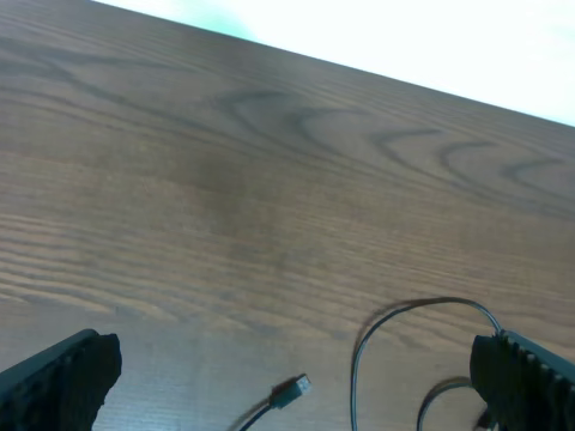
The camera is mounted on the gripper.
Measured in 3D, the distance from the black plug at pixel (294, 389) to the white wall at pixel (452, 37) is 17.1 inches.
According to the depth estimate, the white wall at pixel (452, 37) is 17.9 inches from the camera.
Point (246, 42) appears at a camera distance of 19.6 inches.
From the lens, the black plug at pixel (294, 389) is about 15.3 inches away.
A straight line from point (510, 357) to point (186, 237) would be 14.5 inches long.
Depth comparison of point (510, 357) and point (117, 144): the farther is point (117, 144).
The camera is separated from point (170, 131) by 17.5 inches.
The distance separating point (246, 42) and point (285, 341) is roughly 14.5 inches.
